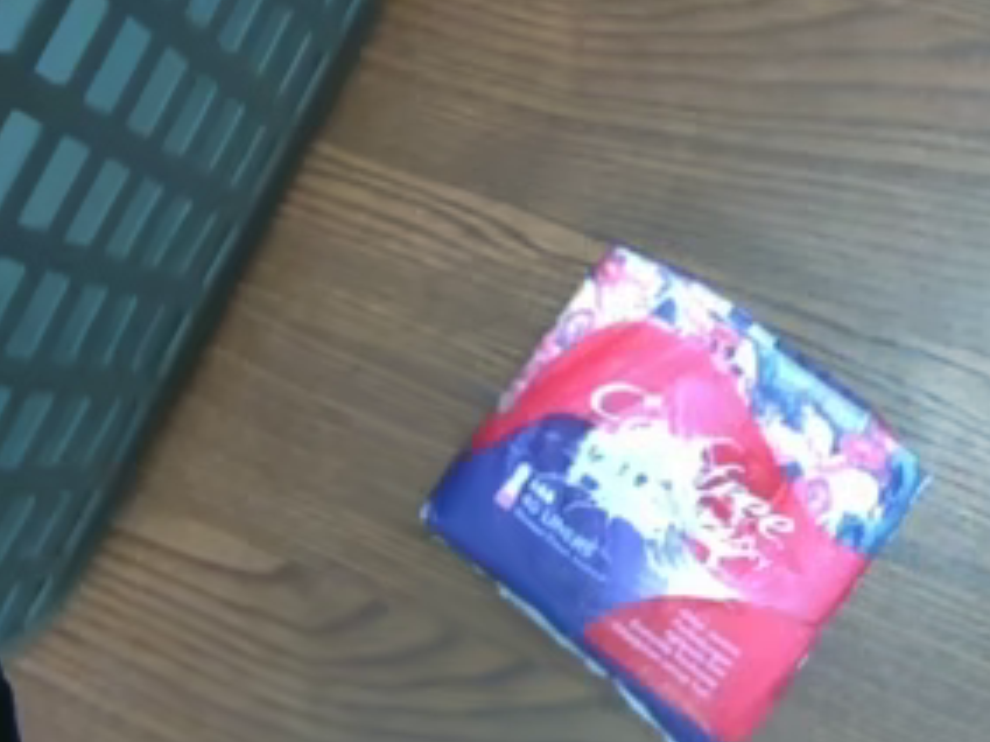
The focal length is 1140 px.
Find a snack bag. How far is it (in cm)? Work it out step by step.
Position in the image: (673, 498)
Opposite edges: (511, 389), (826, 616)
Size in the image = √((826 − 511)² + (616 − 389)²) = 388 px
Actual size ≈ 12.8 cm
Depth = focal length × actual size / size in the image = 1140 × 12.8 / 388 = 37.6 cm
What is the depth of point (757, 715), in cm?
37.0
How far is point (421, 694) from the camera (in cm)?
43.3
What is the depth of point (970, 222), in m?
0.43
